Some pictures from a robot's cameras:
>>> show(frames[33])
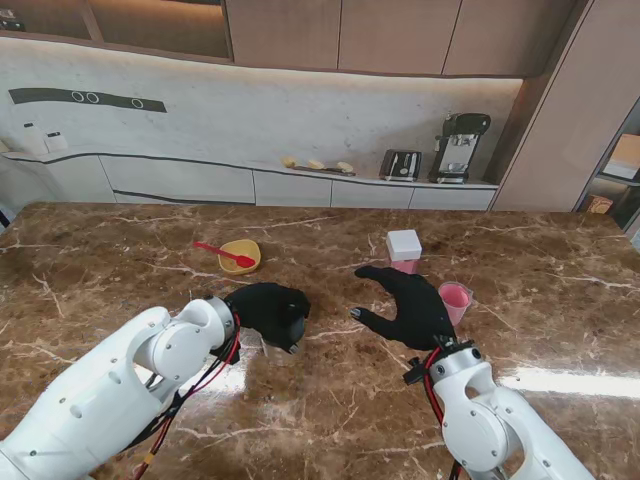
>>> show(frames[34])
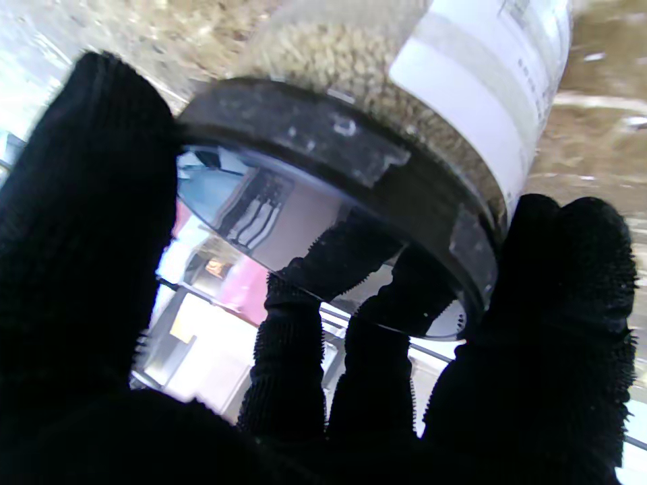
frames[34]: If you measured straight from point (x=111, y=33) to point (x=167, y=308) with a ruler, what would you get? 40.6 inches
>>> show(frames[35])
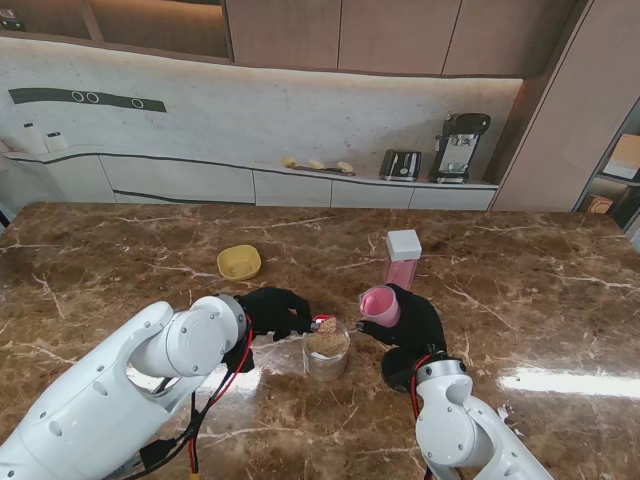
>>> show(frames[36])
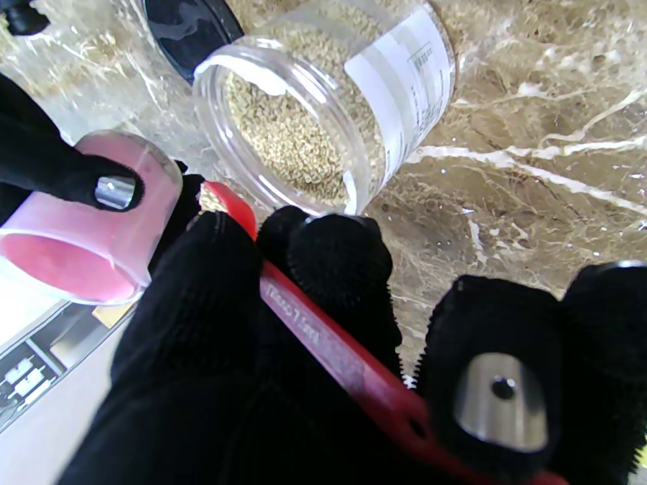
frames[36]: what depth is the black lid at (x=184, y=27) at 10.4 inches
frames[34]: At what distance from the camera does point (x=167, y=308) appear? 45.0 inches
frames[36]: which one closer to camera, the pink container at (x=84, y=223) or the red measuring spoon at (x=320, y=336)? the red measuring spoon
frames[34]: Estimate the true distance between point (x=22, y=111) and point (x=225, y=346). 23.6 inches
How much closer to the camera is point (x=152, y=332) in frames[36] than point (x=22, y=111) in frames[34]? 16.5 inches
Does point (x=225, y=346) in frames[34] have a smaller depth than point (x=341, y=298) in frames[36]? no
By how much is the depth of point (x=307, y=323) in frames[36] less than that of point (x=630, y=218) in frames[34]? 2.8 inches
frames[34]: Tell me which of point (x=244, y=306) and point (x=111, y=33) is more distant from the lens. point (x=244, y=306)
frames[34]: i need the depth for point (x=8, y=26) 11.4 inches
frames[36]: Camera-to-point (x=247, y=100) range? 6.4 inches
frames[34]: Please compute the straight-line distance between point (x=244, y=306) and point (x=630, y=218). 11.4 inches
